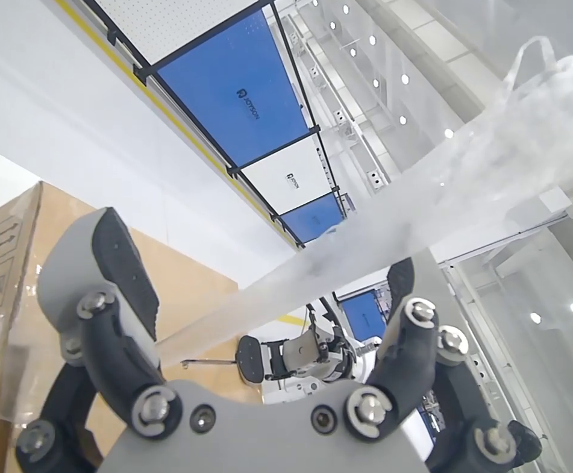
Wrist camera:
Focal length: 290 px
- For this image, is pixel (207, 206) less than 600cm away from the camera? True or false?
- True
- Estimate the distance between the camera and pixel (209, 57). A rough figure will do.
- About 214cm
- Could you work out the distance between pixel (502, 461) and pixel (484, 419)? A rough figure will do.
- About 1cm
- How far off is pixel (484, 419) from whoever took this picture? A rough figure will do.
- About 7cm
